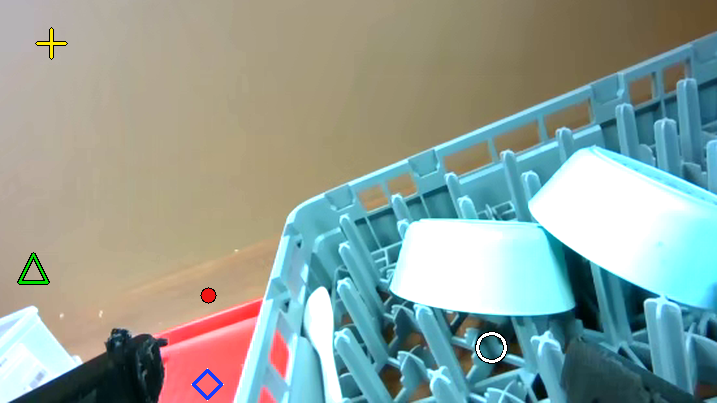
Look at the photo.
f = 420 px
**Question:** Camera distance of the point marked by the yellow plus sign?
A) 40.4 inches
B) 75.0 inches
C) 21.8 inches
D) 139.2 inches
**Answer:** C)

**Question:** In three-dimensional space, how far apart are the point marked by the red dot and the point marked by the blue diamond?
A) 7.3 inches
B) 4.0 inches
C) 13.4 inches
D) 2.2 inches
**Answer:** A)

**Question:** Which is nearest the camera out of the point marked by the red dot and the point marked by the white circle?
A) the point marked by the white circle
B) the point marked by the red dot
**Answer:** A)

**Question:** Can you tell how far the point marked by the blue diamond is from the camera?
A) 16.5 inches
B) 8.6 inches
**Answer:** A)

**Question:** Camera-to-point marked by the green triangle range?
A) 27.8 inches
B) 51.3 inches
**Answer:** A)

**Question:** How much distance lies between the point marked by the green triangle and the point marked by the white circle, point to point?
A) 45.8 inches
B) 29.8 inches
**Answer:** B)

